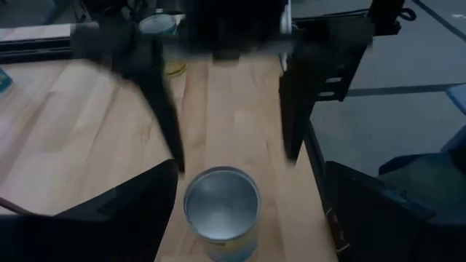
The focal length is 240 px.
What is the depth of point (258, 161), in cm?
35.0
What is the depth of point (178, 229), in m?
0.292
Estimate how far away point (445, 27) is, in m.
2.228
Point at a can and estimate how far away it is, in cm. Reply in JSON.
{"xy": [222, 199], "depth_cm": 21.5}
